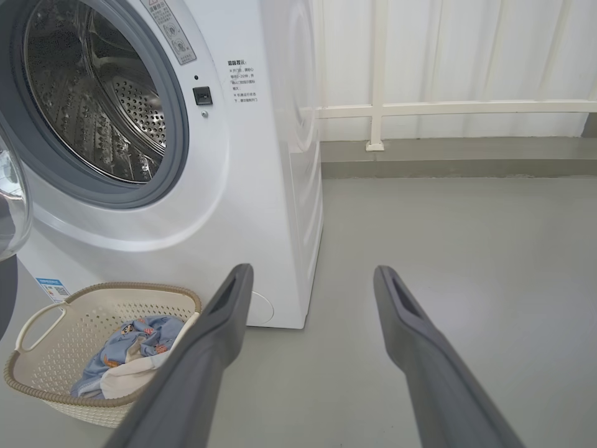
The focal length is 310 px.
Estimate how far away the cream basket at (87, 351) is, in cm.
45.9
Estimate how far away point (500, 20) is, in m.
0.949
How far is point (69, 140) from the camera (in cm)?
52.3
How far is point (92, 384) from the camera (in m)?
0.471
